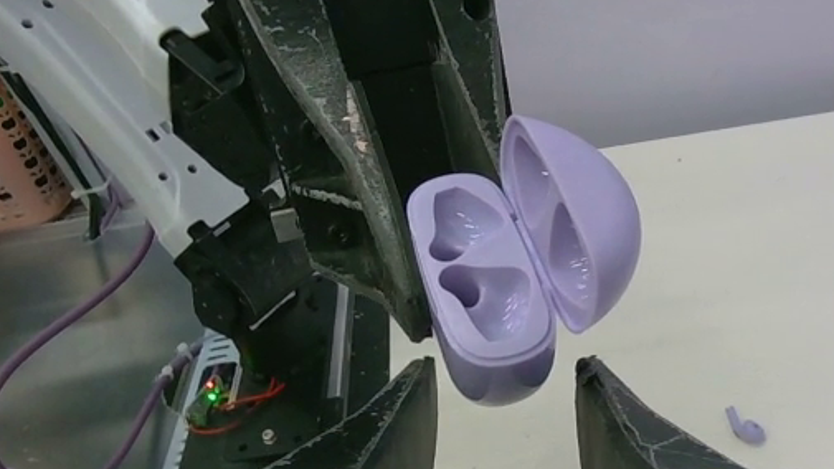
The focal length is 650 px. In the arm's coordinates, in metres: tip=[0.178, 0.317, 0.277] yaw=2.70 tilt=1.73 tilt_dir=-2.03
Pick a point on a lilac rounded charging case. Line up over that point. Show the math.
Lilac rounded charging case: pixel (491, 288)
Where the gripper would land: (507, 370)
Error right in the picture ~ 0.000 m
Error up in the picture ~ -0.009 m (measured in the arm's xy plane; from this camera angle, the point appears above the landing spot)
Picture right, in the arm's axes = (cos(yaw), sin(yaw)) = (cos(2.70), sin(2.70)) = (-0.904, 0.427)
Picture up, in the arm's axes = (-sin(yaw), cos(yaw)) = (-0.427, -0.904)
Move = error right * picture right + error up * picture up = 0.000 * (-0.904, 0.427) + (-0.009) * (-0.427, -0.904) = (0.004, 0.008) m
Target = tip + move = (0.178, 0.317) + (0.004, 0.008) = (0.182, 0.325) m
Distance to move = sqrt(0.004**2 + 0.008**2) = 0.009 m
Lined up before moving (within 0.02 m)? 0.009 < 0.02, so yes
